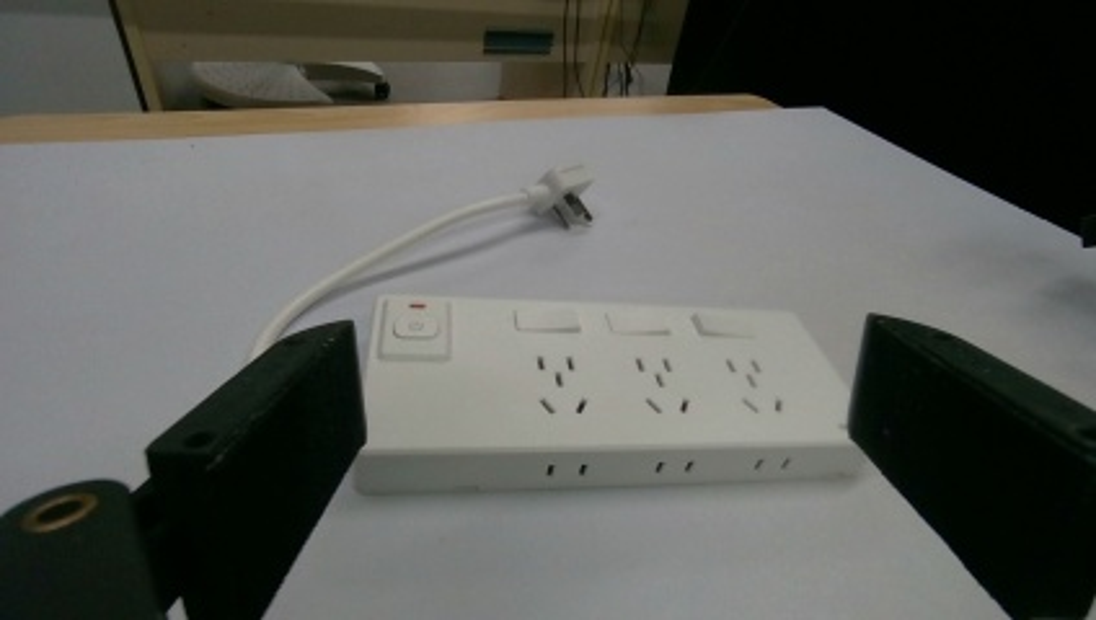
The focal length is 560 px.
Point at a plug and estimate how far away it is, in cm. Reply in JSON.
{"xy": [564, 182], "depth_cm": 34.9}
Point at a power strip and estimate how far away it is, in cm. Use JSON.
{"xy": [533, 393], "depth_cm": 22.2}
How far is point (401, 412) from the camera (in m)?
0.21
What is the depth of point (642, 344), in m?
0.26
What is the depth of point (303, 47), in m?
1.33
